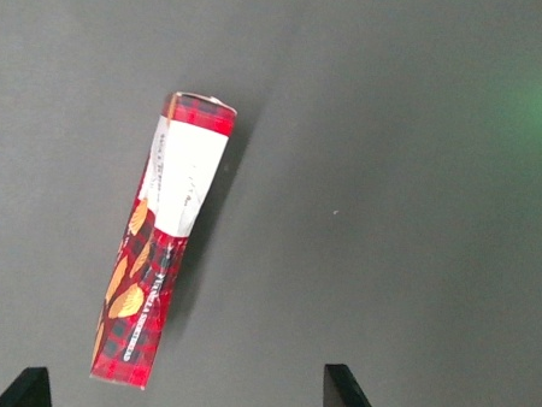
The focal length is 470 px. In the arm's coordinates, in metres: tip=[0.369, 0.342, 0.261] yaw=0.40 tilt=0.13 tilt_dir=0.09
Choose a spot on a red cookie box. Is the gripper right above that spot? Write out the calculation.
Red cookie box: at (163, 240)
Spot straight below the gripper: (169, 252)
Offset right in the picture ≈ -0.005 m
Offset up in the picture ≈ 0.007 m
Picture right, in the arm's axes = (cos(yaw), sin(yaw)) = (cos(0.40), sin(0.40)) = (0.921, 0.389)
Picture up, in the arm's axes = (-sin(yaw), cos(yaw)) = (-0.389, 0.921)
Move = offset right · picture right + offset up · picture up = -0.005 · (0.921, 0.389) + 0.007 · (-0.389, 0.921) = (-0.007, 0.005) m
Target = tip + move = (0.369, 0.342) + (-0.007, 0.005) = (0.362, 0.347) m
Distance to move = √((-0.007)² + 0.005²) = 0.009 m
Lined up (within 0.02 m)? 0.009 < 0.02, so yes
